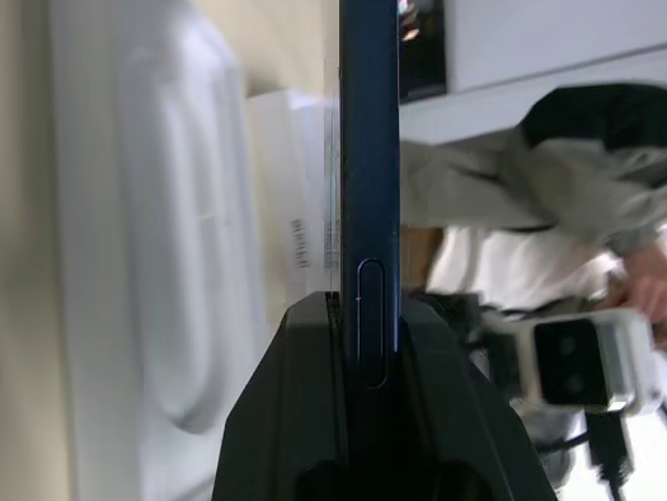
Depth to point 19,229, please. (in meters) Digits only.

0.116

What's the depth of point 206,310 in this frame? (in meters) Digits only.

0.202

What is the depth value of the phone located at 370,148? (in meters) Digits only.

0.073

At what distance from the camera does point 498,248 appear? (in meters) Digits only.

0.877

Depth reading at point 337,375? (in meters) Digits only.

0.067

What is the range offset of point 211,388 behind point 66,126? (in meters) Digits only.

0.057

I'd like to know the distance between the phone located at 370,148 and point 134,46. (in meters) Digits only.

0.142

Depth reading at point 134,46? (in meters) Digits only.

0.176

